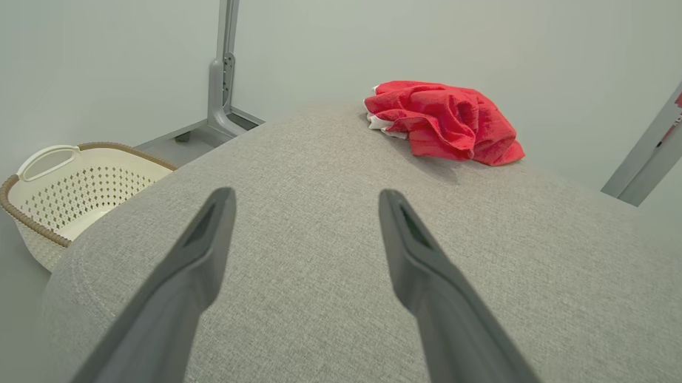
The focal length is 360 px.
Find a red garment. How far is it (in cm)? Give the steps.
Location: (458, 129)
Edges: (440, 157), (450, 86)
Size in the image = √((450 - 440)² + (157 - 86)²) = 72 px
Physical size ≈ 7.6 cm
Depth = focal length × physical size / size in the image = 360 × 7.6 / 72 = 38.0 cm
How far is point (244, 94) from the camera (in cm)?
108.6
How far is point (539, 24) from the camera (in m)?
0.66
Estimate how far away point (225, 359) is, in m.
0.21
